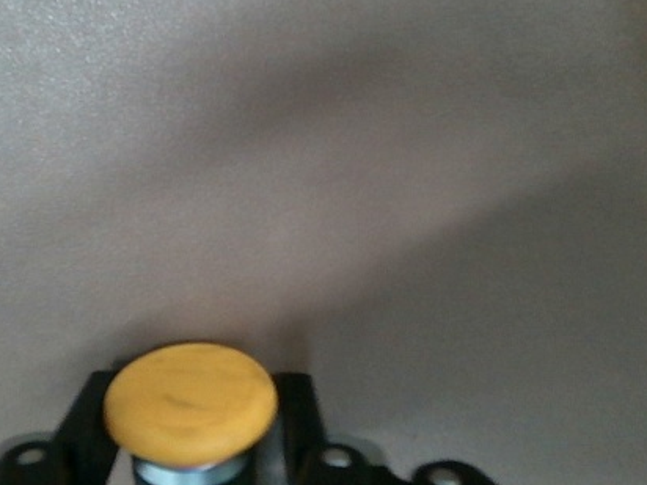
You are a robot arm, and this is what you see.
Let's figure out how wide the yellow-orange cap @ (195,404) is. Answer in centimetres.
3.9 centimetres.
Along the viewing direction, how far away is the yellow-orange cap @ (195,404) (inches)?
5.3 inches.
